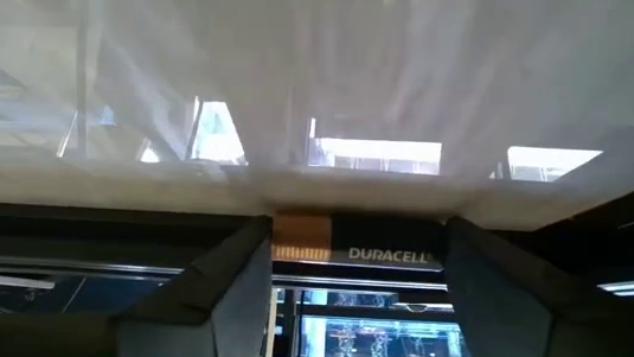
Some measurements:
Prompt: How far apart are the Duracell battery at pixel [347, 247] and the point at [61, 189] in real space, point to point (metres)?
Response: approximately 0.084 m

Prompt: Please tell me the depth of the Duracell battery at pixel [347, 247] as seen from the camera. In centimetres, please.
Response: approximately 10.4 cm

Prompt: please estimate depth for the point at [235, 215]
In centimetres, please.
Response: approximately 11.8 cm

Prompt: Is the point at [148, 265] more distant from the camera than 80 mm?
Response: yep

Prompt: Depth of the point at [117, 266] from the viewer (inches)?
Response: approximately 4.9 in

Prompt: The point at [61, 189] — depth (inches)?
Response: approximately 4.4 in

